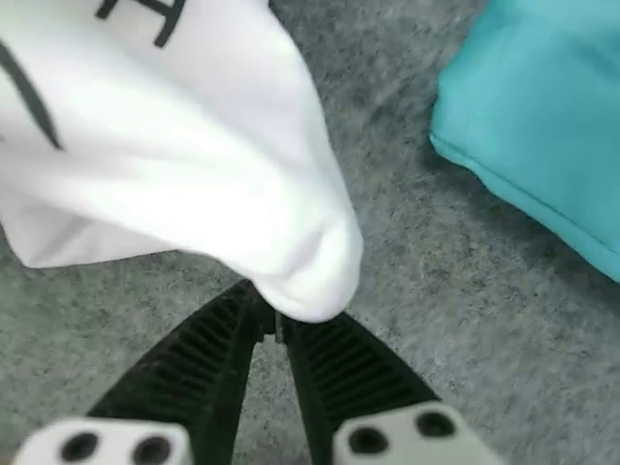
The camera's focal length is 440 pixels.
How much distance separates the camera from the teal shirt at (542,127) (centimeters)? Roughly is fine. 13 cm
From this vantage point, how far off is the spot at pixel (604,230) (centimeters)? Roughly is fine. 14 cm
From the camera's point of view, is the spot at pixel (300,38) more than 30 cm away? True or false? false
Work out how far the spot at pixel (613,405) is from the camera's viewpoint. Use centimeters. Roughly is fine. 20 cm
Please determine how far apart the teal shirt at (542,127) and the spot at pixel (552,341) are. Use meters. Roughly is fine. 0.10 m
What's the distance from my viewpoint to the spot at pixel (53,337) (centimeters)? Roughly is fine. 17 cm
